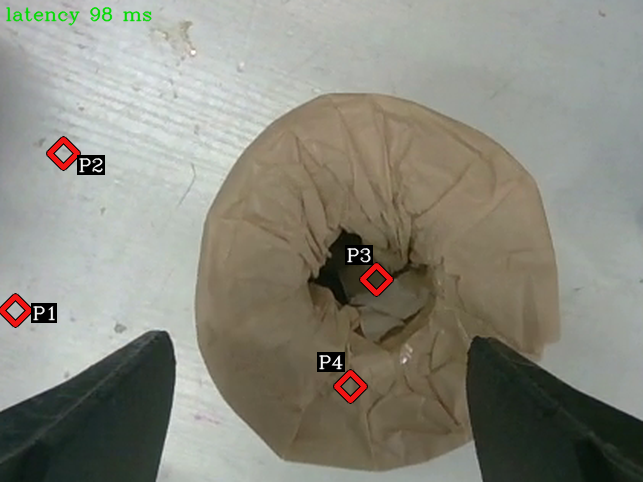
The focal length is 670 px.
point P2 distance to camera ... 11 inches
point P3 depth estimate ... 8 inches
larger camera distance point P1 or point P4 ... point P1
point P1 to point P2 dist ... 3 inches
